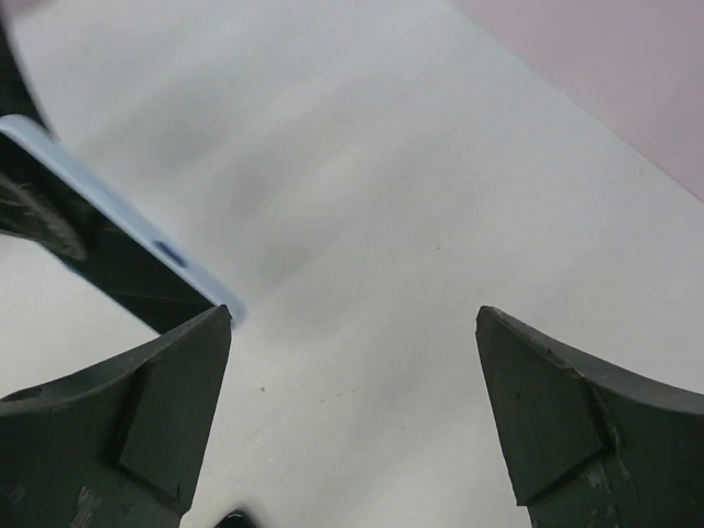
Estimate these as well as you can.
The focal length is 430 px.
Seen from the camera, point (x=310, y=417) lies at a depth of 38.8 cm.
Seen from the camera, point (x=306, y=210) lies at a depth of 44.7 cm.
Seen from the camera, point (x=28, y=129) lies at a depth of 19.5 cm.
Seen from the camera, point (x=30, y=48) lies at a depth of 52.5 cm.
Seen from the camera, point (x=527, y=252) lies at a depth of 42.5 cm.
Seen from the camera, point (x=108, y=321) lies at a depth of 42.2 cm.
